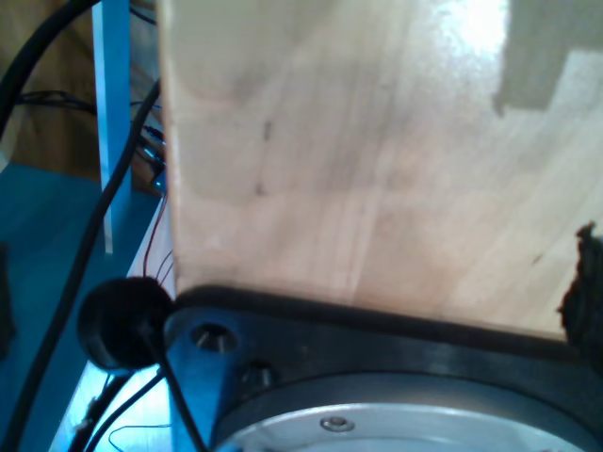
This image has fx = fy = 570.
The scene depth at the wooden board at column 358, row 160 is 10.6 cm.
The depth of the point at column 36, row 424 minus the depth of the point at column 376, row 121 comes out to 75.0 cm.
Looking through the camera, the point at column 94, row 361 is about 14.1 cm away.
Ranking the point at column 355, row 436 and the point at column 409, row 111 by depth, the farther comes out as the point at column 355, row 436.
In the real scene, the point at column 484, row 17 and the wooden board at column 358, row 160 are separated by 3.2 cm, point to point.
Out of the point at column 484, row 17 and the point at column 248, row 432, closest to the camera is the point at column 484, row 17.
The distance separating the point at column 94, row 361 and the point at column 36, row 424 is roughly 82.5 cm.
